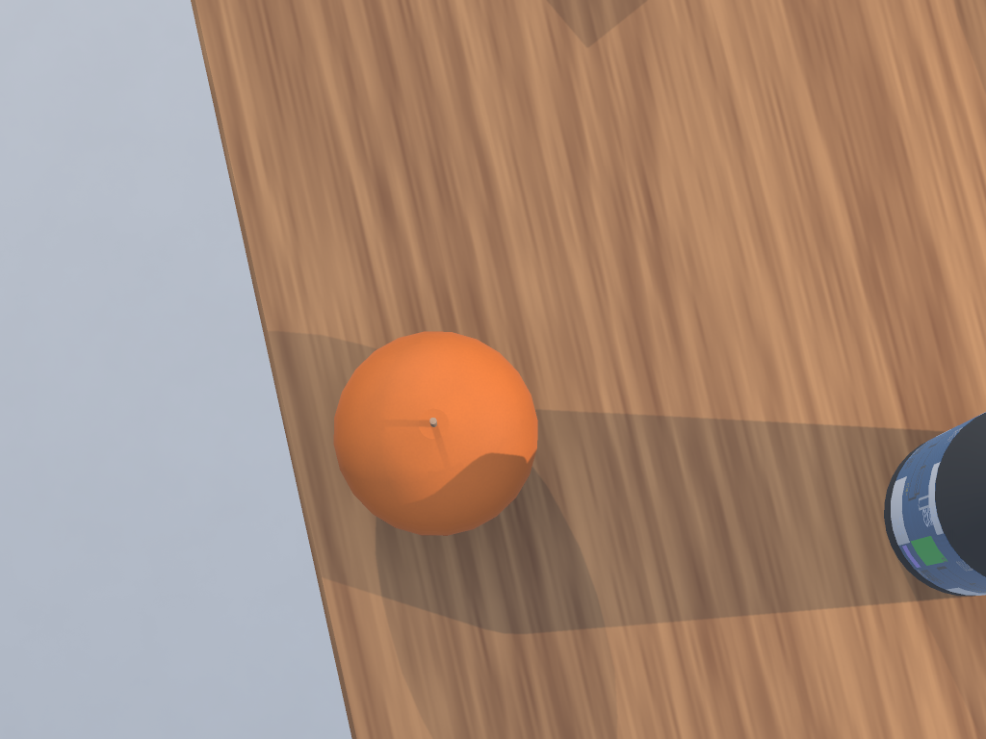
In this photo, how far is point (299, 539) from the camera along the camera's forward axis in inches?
71.58

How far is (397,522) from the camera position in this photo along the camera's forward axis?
834 millimetres

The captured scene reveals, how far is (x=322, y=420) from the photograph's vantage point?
0.886 metres

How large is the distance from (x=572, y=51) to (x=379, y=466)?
7.86 inches

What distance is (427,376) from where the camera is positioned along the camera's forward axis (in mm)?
820

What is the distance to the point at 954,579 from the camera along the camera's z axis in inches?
32.43

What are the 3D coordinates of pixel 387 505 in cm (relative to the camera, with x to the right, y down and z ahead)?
(-3.9, 5.0, 82.8)

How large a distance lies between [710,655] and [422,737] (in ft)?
0.383

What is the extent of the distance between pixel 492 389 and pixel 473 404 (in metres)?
0.011

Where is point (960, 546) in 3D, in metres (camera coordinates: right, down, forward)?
(0.160, 0.060, 0.767)

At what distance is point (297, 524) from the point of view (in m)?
1.820

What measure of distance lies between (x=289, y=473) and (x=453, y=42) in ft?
3.136

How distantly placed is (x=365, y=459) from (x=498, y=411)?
5.2 cm

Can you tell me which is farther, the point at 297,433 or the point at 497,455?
the point at 297,433

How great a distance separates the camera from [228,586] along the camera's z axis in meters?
1.813

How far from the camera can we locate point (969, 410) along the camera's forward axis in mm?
888

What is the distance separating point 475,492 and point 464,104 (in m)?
0.172

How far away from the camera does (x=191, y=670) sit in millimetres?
1804

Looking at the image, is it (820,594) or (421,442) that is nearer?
(421,442)

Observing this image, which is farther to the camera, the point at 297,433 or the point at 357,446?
the point at 297,433

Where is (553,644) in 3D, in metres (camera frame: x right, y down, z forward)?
(0.024, 0.107, 0.875)
